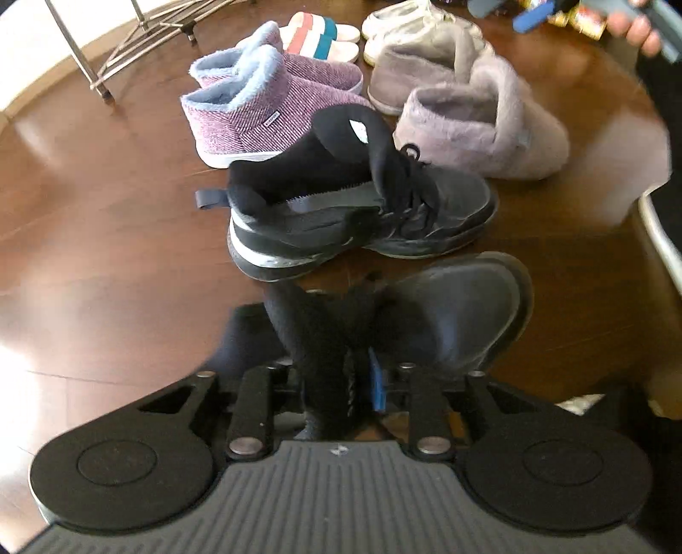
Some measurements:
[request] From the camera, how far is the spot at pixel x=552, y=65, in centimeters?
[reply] around 50.3 centimeters
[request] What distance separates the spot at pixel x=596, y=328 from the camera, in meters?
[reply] around 0.302 meters
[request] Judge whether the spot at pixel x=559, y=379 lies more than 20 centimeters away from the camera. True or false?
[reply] true
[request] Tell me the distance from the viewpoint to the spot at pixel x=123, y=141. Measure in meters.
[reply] around 0.459 meters
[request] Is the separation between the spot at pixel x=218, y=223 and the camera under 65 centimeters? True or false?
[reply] true
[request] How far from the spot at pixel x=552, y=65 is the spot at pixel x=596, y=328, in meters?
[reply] around 0.626 meters
